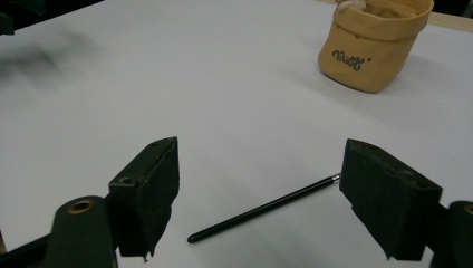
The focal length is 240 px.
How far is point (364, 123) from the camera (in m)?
0.22
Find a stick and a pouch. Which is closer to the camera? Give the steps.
Stick: at (262, 210), depth ≈ 17.5 cm
Pouch: at (372, 46), depth ≈ 21.4 cm
Comparison: 17.5 < 21.4
Closer to the camera: stick
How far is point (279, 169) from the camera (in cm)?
19.8
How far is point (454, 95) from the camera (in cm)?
23.1
